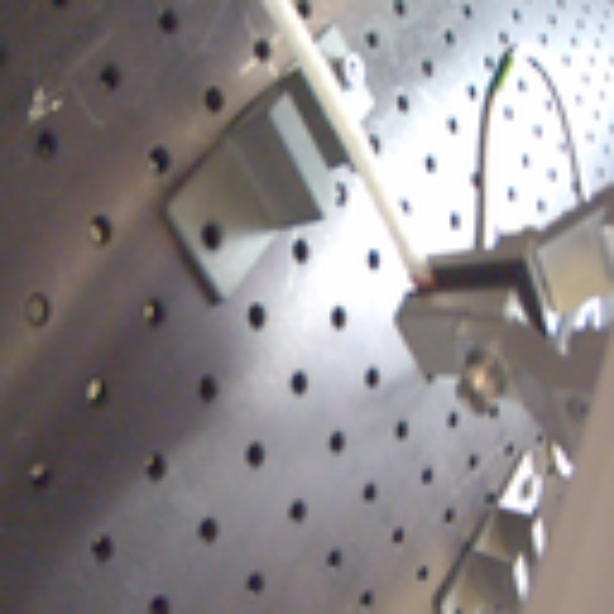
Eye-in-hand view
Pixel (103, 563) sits 133 millimeters from the camera.
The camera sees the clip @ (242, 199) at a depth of 154 millimeters.
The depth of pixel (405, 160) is 202 millimeters.
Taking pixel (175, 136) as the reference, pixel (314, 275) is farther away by 31 millimeters.
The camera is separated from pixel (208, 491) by 153 millimeters.
